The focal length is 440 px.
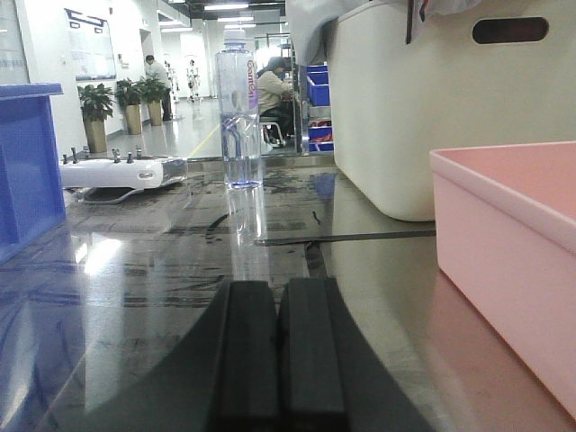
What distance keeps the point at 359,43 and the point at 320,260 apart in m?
0.243

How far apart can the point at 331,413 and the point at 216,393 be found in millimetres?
18

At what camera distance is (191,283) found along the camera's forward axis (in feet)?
1.217

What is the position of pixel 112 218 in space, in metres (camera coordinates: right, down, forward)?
(-0.205, 0.027, 0.548)

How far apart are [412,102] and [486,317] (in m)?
0.219

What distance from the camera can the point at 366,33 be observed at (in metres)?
0.460

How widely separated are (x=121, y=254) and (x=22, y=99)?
183 mm

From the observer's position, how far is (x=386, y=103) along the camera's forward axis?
0.449 metres

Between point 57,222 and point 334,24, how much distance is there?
42.7 cm

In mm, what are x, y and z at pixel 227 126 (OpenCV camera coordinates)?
(-75, -102, 647)

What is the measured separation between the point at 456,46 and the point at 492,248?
224mm

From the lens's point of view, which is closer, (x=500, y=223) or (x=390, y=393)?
(x=390, y=393)

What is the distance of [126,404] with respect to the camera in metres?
0.066

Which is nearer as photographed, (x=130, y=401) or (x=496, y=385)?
(x=130, y=401)

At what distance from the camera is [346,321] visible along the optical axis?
91 millimetres

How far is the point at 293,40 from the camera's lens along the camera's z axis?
634mm

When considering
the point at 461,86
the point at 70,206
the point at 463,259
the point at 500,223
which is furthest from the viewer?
the point at 70,206

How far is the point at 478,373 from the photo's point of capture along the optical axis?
251 mm

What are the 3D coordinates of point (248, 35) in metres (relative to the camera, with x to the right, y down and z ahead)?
(-0.041, -0.220, 0.610)

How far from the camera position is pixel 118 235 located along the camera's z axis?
19.19 inches

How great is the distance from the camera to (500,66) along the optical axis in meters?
0.427

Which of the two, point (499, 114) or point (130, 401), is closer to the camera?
point (130, 401)

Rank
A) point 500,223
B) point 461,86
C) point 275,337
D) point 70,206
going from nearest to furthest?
1. point 275,337
2. point 500,223
3. point 461,86
4. point 70,206
